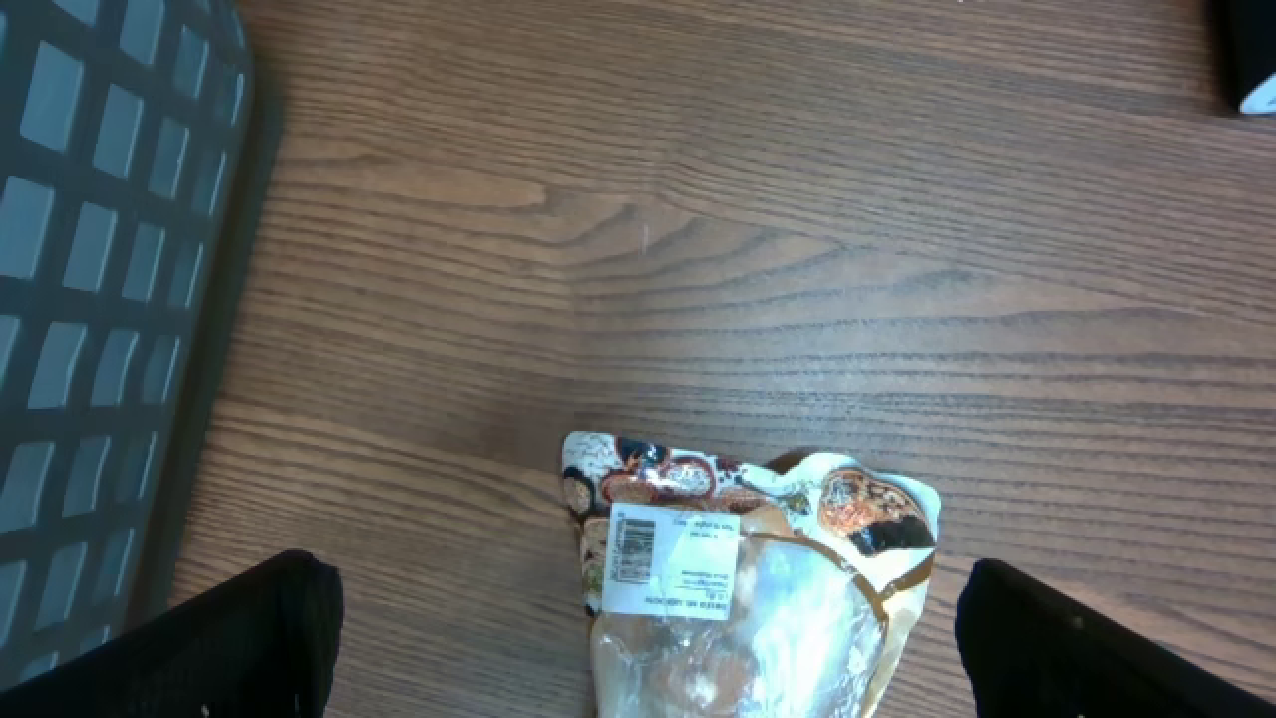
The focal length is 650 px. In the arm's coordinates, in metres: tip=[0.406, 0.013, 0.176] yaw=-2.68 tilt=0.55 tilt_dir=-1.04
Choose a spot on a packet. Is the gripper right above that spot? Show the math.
Packet: pixel (754, 567)
Spot straight below the gripper: (656, 487)
Offset right in the picture ~ 0.038 m
Offset up in the picture ~ -0.030 m
Picture right, in the arm's axes = (cos(yaw), sin(yaw)) = (cos(-2.68), sin(-2.68)) = (-0.895, -0.445)
Picture up, in the arm's axes = (-sin(yaw), cos(yaw)) = (0.445, -0.895)
Move = offset right * picture right + offset up * picture up = 0.038 * (-0.895, -0.445) + (-0.030) * (0.445, -0.895) = (-0.047, 0.010) m
New position = tip + move = (0.406, 0.013) + (-0.047, 0.010) = (0.359, 0.023) m
Distance to move = sqrt((-0.047)**2 + 0.010**2) = 0.048 m
Lined up (within 0.02 m)? 0.048 >= 0.02, so no
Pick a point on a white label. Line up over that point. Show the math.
White label: pixel (670, 545)
Spot straight below the gripper: (656, 487)
Offset right in the picture ~ 0.005 m
Offset up in the picture ~ -0.021 m
Picture right, in the arm's axes = (cos(yaw), sin(yaw)) = (cos(-2.68), sin(-2.68)) = (-0.895, -0.445)
Picture up, in the arm's axes = (-sin(yaw), cos(yaw)) = (0.445, -0.895)
Move = offset right * picture right + offset up * picture up = 0.005 * (-0.895, -0.445) + (-0.021) * (0.445, -0.895) = (-0.014, 0.017) m
New position = tip + move = (0.406, 0.013) + (-0.014, 0.017) = (0.392, 0.030) m
Distance to move = sqrt((-0.014)**2 + 0.017**2) = 0.022 m
Lined up to begin with (within 0.02 m)? 0.022 >= 0.02, so no
